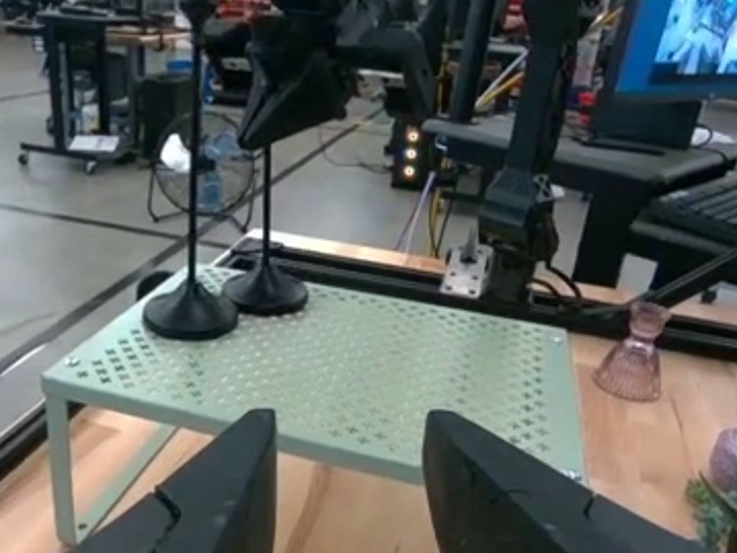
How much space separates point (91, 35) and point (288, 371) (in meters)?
3.973

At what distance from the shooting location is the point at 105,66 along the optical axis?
4.021m

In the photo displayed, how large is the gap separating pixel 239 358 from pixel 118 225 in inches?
122.80

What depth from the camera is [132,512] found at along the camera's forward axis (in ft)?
0.217

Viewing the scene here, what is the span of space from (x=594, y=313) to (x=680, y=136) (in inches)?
24.01

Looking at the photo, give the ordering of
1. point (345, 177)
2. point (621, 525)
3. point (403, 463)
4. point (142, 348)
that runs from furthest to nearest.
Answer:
point (345, 177), point (142, 348), point (403, 463), point (621, 525)

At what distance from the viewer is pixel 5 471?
0.479 meters

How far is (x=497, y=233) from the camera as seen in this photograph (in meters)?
0.831

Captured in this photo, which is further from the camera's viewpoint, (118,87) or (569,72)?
(118,87)

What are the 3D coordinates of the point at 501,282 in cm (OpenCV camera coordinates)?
(16.5, 0.9, 86.4)

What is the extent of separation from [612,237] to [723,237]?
158mm

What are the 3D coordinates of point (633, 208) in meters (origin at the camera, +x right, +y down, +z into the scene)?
(0.425, -0.107, 1.143)

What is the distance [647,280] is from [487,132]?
38.7cm

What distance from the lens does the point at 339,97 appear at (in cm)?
47.5

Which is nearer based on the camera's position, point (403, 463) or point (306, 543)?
point (403, 463)

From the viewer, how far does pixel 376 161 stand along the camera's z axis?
15.371 ft

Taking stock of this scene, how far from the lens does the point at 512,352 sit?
0.467 meters

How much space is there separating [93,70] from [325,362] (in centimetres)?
426.0

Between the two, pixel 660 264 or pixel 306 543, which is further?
pixel 660 264

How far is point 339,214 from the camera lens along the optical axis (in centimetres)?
357.0

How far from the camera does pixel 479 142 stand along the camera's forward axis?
4.021ft

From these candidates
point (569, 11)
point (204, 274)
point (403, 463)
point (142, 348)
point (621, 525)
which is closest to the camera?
point (621, 525)

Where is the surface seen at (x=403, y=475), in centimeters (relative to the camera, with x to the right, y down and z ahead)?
(1.7, 10.3, 34.3)
